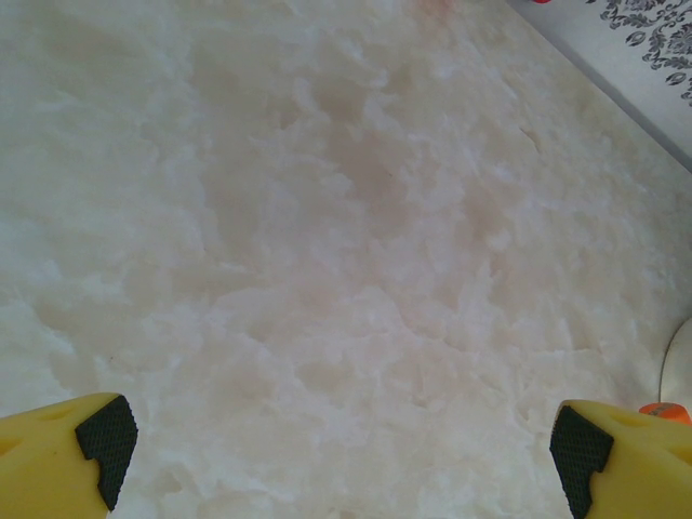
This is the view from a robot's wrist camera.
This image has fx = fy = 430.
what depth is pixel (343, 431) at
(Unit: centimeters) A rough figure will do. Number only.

24

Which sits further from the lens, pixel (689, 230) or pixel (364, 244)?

pixel (689, 230)

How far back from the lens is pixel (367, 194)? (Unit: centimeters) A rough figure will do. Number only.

28

